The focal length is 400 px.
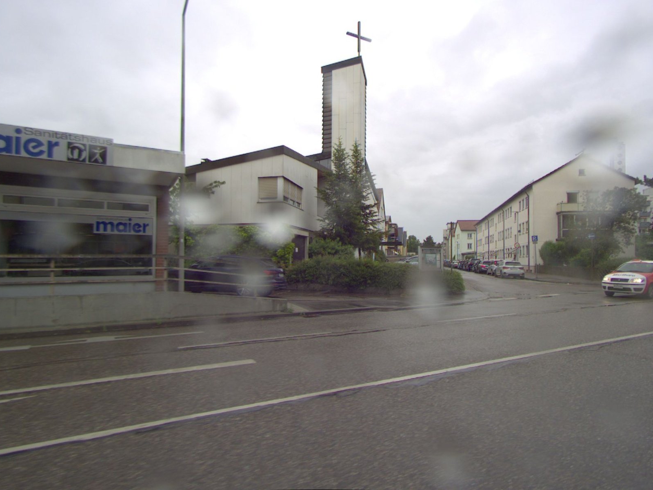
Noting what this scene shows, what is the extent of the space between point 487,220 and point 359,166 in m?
49.0

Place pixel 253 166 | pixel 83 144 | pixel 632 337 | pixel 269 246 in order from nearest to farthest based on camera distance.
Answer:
pixel 632 337, pixel 83 144, pixel 269 246, pixel 253 166

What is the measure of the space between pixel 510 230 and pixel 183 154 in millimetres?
49949

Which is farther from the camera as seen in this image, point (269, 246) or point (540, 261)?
point (540, 261)

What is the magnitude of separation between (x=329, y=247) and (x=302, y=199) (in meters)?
5.41

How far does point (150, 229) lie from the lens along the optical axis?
451 inches

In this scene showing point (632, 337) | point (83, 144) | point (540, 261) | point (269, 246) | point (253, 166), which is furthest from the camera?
point (540, 261)

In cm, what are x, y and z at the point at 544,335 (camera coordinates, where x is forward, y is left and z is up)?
(722, -391, -156)

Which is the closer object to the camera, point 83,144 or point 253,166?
point 83,144

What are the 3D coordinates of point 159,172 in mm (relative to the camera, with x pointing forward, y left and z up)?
(10740, 4479, 1864)

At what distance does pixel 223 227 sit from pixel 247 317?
9.61 meters

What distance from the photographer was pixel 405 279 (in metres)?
17.1

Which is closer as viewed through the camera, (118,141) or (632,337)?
(632,337)

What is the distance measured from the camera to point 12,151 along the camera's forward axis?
28.6 feet

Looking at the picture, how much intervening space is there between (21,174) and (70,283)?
2.85 m

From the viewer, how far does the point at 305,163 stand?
27.1 metres

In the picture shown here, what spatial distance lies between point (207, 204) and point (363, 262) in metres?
10.6

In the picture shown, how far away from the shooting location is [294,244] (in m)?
20.5

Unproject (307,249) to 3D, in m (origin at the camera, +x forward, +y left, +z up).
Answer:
(22.01, 1.08, -0.23)

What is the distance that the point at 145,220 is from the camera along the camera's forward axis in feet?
37.4

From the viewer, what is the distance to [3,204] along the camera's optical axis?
9787mm

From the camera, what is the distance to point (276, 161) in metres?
22.3

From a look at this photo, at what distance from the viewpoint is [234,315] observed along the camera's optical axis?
10.6 metres
